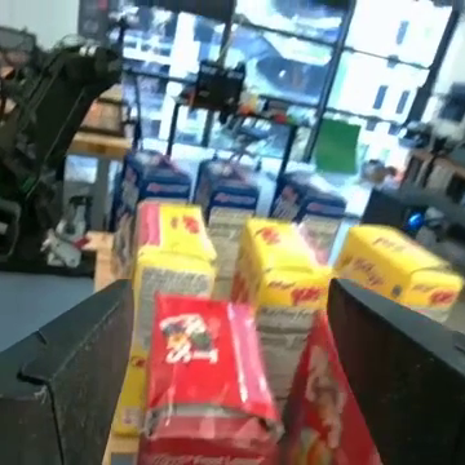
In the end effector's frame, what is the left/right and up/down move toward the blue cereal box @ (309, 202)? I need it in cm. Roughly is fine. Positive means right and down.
9, 5
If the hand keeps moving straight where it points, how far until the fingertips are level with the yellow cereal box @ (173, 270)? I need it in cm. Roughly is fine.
9
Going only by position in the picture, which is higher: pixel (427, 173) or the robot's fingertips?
Pixel (427, 173).
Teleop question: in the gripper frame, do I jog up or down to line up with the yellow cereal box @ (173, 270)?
down
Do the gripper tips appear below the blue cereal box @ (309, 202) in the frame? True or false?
True.
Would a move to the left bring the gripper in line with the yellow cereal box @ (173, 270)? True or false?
True.
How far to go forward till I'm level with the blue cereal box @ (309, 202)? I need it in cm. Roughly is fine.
27
